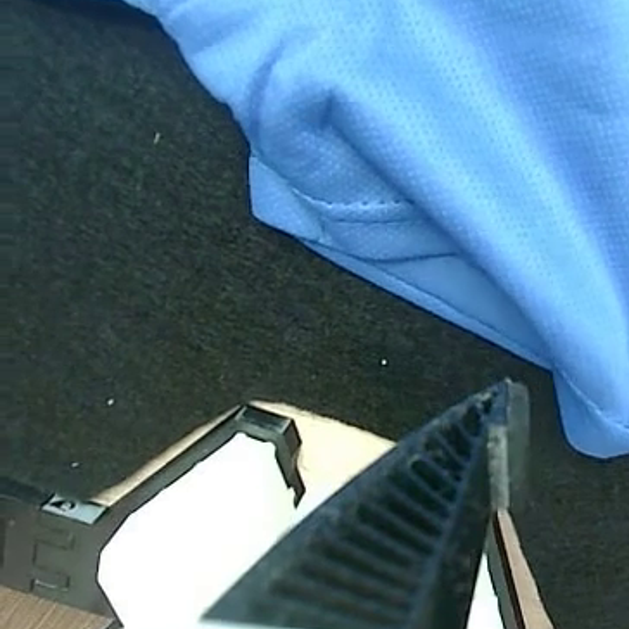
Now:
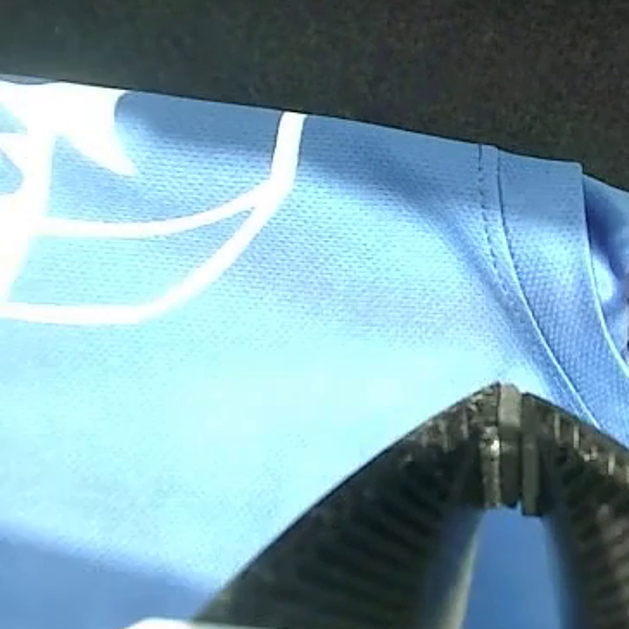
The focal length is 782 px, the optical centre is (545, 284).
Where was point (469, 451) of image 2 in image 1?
on the gripper
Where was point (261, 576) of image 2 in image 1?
on the gripper
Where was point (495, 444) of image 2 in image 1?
moved
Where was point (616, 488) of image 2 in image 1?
on the gripper
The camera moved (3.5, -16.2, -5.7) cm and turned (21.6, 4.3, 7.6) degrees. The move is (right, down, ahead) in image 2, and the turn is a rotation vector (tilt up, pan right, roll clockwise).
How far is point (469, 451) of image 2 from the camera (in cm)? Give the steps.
Same point in image 1: it moves with the camera, so can't triangulate
Depth ≈ 11.8 cm
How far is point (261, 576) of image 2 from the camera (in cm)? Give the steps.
Same point in image 1: it moves with the camera, so can't triangulate
Depth ≈ 8.7 cm
